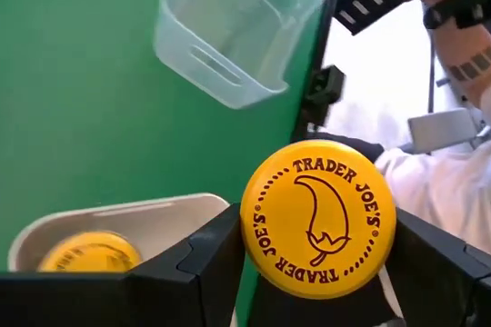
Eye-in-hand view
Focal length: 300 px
What width must the gripper clear to close on the yellow lid at (318, 213), in centimetres? Digits only. 4.5
What depth would a depth sensor at the camera report for the yellow lid at (318, 213), in centimetres? Digits only. 8.6
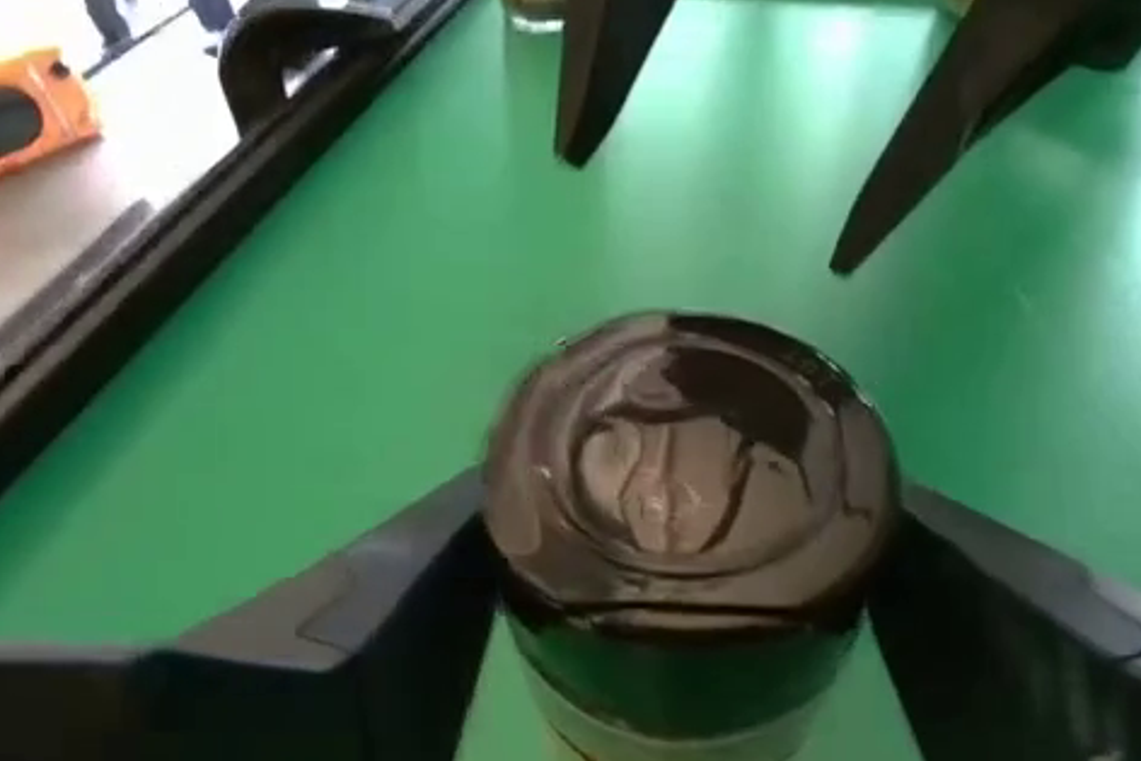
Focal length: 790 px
What width must the gripper clear to close on the glossy dark lid at (692, 484), in centimetres? Digits only. 4.4
What depth would a depth sensor at the camera report for the glossy dark lid at (692, 484), in centimetres? Digits only. 8.3
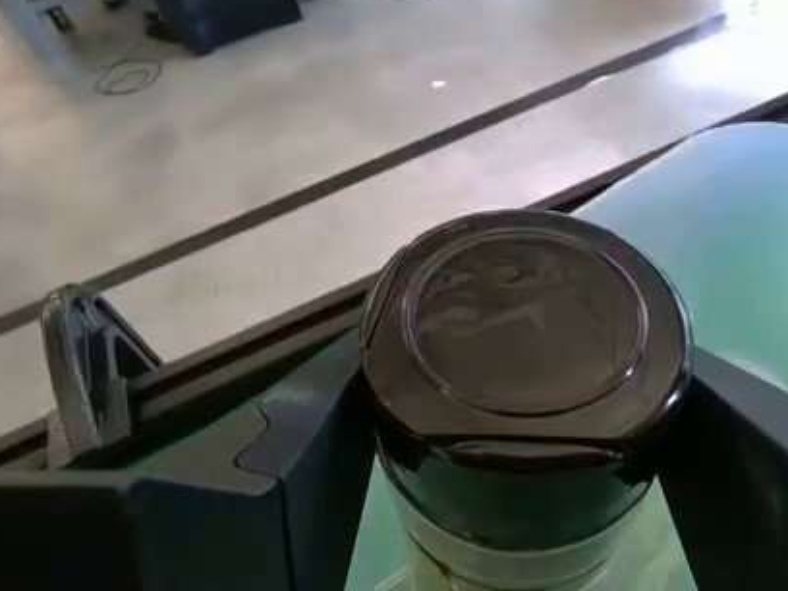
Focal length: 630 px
What width must the gripper clear to close on the lid at (526, 327), in centimetres? Digits only. 4.4
What depth would a depth sensor at the camera report for the lid at (526, 327), in centimetres? Digits only. 8.6
